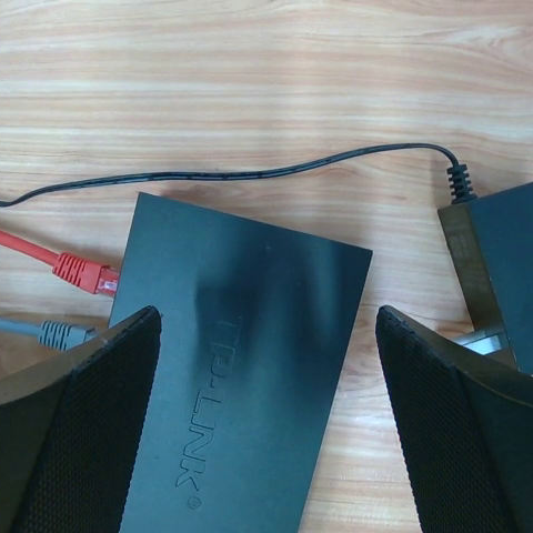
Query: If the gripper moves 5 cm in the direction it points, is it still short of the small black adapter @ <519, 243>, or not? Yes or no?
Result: No.
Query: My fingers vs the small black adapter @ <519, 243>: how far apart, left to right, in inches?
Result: 3.7 right
